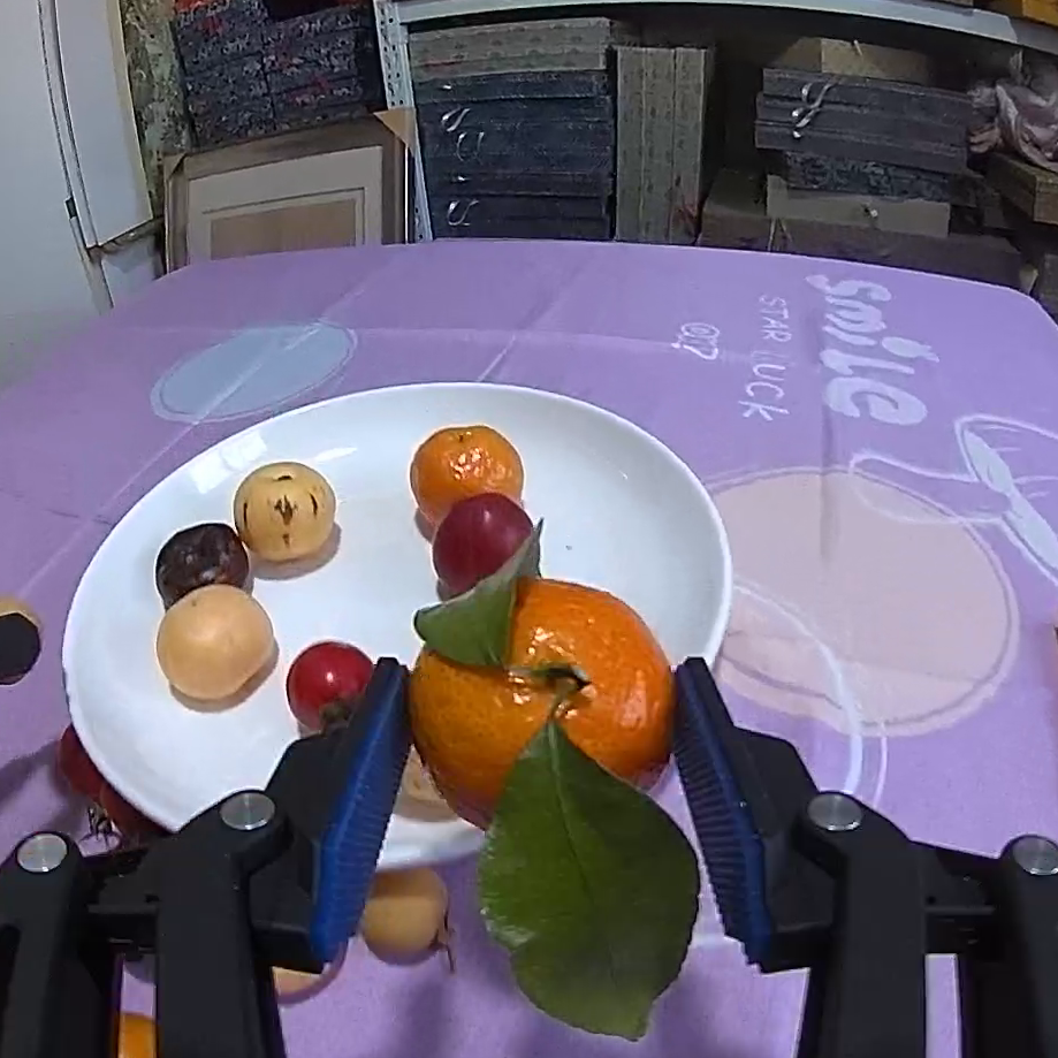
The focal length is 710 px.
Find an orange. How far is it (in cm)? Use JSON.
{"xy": [476, 718], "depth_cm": 10.0}
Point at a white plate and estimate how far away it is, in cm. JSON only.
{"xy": [629, 520], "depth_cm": 29.7}
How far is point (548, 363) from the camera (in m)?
0.46
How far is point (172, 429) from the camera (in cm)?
43.7
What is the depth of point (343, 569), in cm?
29.8
